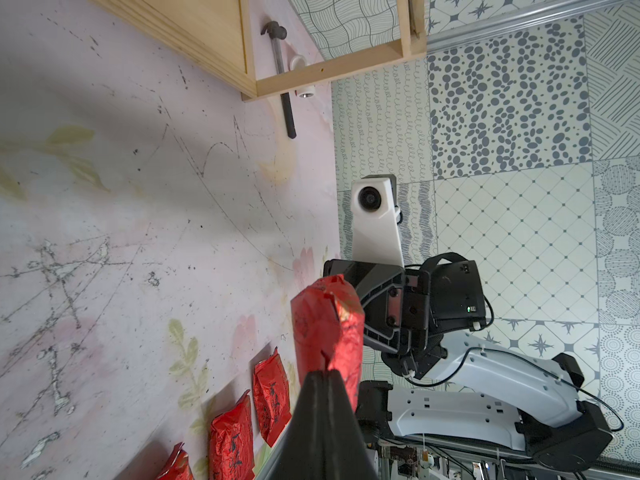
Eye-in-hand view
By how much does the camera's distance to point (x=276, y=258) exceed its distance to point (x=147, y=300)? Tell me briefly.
20.3 cm farther.
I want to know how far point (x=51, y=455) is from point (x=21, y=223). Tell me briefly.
About 13.2 cm apart.
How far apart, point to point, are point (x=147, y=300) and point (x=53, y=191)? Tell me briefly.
9.7 cm
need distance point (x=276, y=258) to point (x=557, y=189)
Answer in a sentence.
It comes to 68.5 cm.
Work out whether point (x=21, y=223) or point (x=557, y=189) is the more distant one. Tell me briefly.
Point (x=557, y=189).
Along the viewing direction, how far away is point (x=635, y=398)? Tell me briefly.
61.5 cm or so.
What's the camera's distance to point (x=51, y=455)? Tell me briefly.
About 16.6 cm from the camera.
